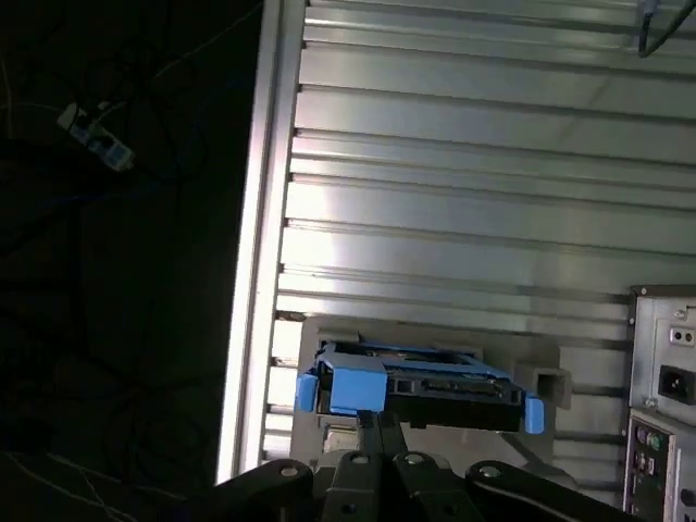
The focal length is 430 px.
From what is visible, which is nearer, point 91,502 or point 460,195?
point 460,195

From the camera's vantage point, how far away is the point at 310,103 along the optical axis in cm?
37.2

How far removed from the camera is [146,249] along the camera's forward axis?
117.8 centimetres

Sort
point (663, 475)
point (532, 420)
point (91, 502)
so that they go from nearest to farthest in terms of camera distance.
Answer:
point (532, 420) < point (663, 475) < point (91, 502)

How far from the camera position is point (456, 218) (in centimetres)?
36.7

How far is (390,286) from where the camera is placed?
1.196 feet

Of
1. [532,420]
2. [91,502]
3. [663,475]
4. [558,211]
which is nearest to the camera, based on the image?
[532,420]

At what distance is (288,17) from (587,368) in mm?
398

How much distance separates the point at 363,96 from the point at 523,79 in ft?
0.460

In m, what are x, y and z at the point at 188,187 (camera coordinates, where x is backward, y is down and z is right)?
(-1.192, -0.220, -0.443)

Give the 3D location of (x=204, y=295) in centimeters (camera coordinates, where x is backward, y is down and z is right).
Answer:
(-117.3, 7.7, -39.1)

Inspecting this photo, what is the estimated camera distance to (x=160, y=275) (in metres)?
1.174

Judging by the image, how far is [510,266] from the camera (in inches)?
14.35

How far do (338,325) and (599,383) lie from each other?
0.226 meters

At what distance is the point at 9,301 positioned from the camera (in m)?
1.155

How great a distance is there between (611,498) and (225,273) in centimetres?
100.7

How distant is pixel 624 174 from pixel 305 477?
15.19 inches

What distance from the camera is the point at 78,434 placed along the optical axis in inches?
45.45

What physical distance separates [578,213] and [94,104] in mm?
1298

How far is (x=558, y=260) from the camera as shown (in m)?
0.365

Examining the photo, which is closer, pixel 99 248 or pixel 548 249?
pixel 548 249

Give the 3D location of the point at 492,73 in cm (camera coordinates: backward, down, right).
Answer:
(-37.2, -16.9, 12.5)
